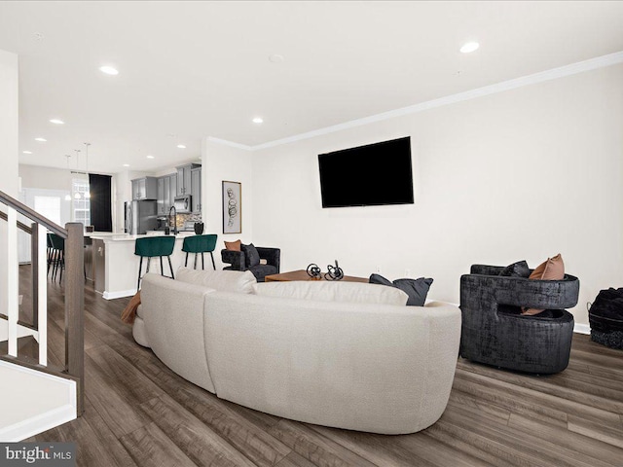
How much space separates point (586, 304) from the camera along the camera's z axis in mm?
3227

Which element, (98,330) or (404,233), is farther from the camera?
(404,233)

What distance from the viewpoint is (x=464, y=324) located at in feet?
8.39

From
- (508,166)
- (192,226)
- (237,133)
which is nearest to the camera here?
(508,166)

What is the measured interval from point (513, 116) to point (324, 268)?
3.41m

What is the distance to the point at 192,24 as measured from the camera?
8.25ft

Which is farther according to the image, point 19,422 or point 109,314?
point 109,314

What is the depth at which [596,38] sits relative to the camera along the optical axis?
108 inches

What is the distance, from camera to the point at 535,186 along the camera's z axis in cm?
346

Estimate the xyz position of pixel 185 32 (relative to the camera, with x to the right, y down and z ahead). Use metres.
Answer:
(-1.06, -1.68, 2.62)

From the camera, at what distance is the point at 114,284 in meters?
4.71

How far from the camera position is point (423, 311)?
151 centimetres

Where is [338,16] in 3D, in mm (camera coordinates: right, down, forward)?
(208, -1692, 2428)

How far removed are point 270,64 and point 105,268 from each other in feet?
12.6

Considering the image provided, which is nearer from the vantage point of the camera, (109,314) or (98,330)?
(98,330)

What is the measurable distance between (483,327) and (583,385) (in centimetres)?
70

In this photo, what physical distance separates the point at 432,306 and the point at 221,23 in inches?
103

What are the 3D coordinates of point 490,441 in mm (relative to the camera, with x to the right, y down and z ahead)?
(923, 1074, 1613)

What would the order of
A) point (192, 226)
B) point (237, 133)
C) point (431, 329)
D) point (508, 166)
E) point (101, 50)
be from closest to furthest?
point (431, 329) < point (101, 50) < point (508, 166) < point (237, 133) < point (192, 226)

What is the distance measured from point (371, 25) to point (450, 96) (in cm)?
193

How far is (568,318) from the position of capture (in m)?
2.34

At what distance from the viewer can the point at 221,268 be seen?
598 centimetres

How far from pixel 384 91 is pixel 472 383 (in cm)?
326
